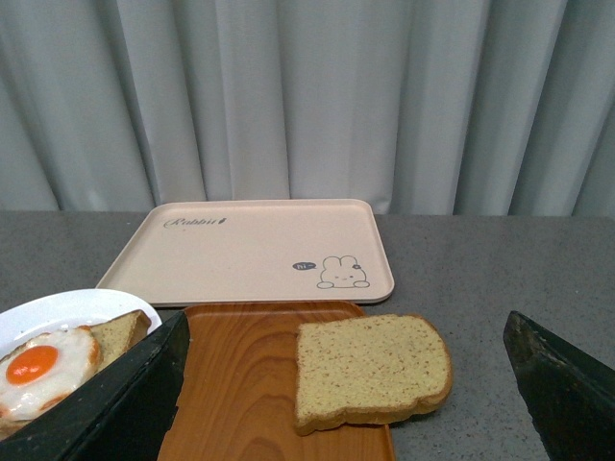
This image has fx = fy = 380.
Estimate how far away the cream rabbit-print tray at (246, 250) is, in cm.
53.9
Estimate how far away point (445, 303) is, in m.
0.46
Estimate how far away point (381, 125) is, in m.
0.59
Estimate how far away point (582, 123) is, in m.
0.56
